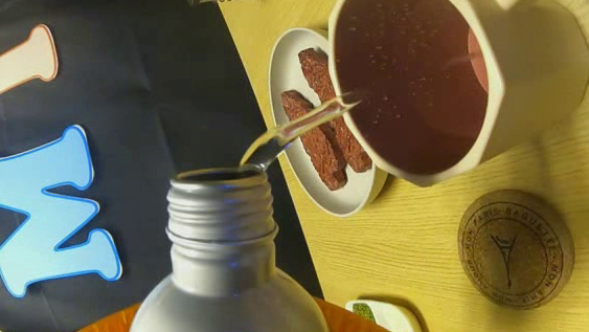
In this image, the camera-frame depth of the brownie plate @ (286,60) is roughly 36.2 cm.
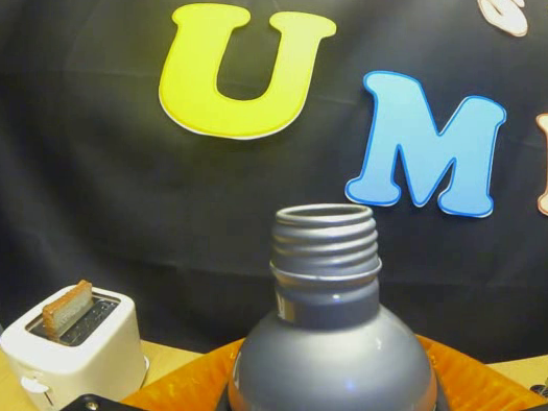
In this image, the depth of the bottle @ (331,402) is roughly 7.5 cm.
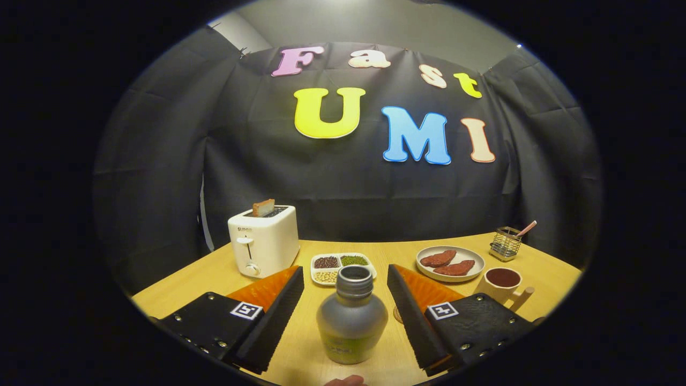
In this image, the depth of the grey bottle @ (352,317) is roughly 10.6 cm.
